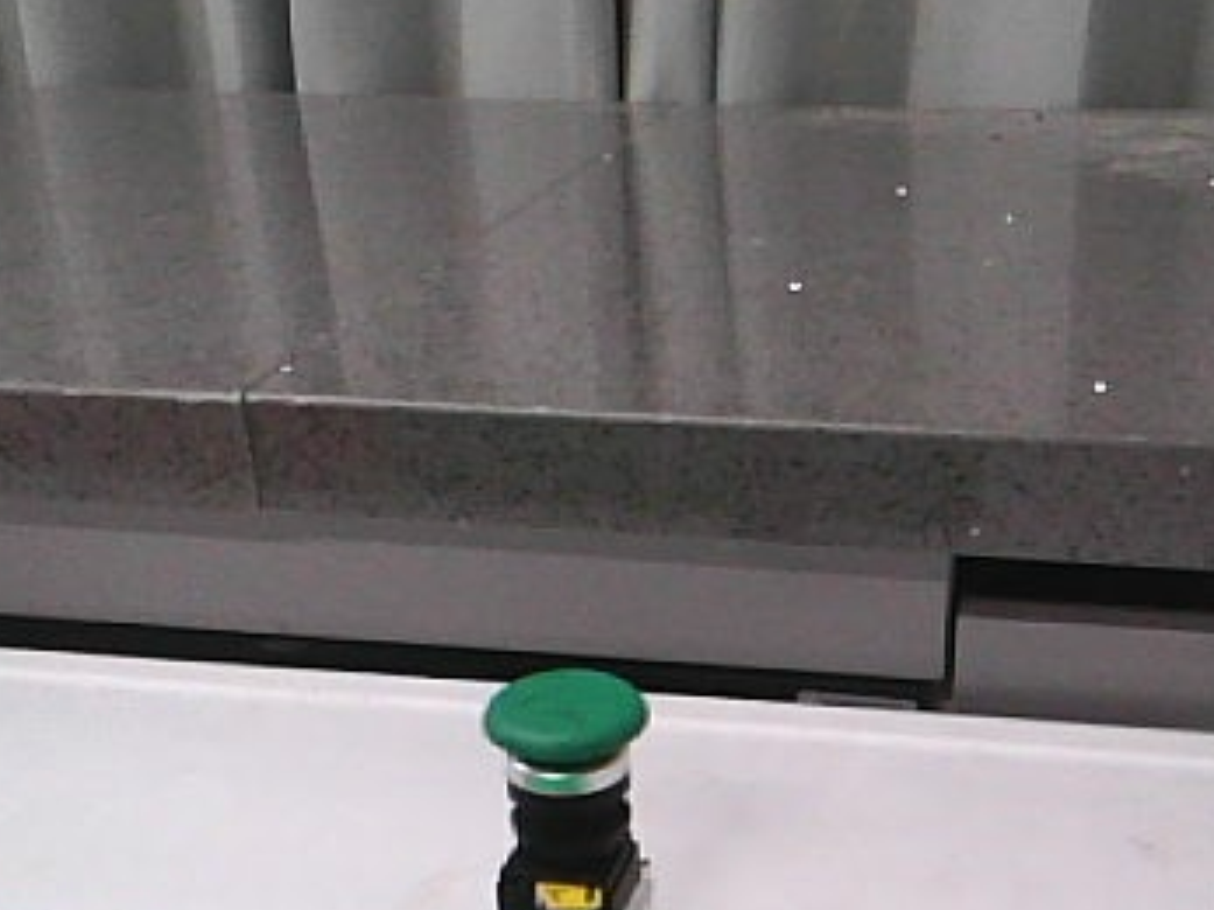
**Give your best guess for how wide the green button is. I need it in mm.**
36 mm

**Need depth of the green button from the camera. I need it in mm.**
397 mm

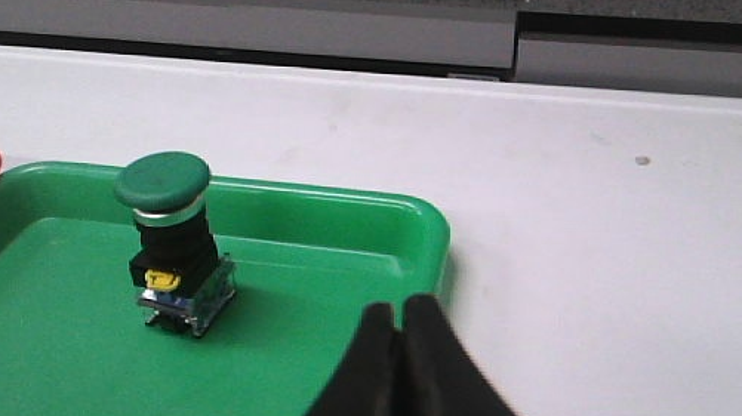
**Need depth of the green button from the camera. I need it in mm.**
301 mm

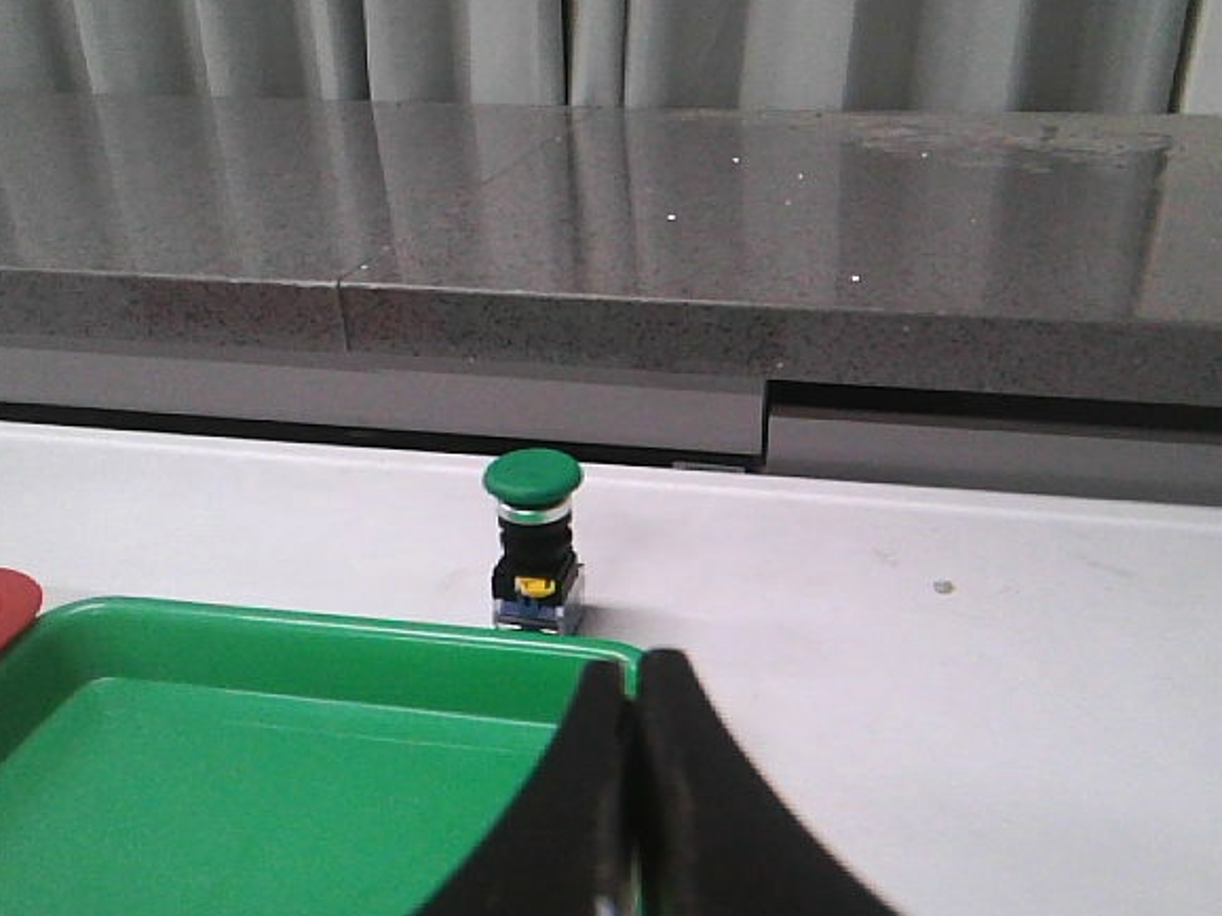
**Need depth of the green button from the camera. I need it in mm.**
394 mm

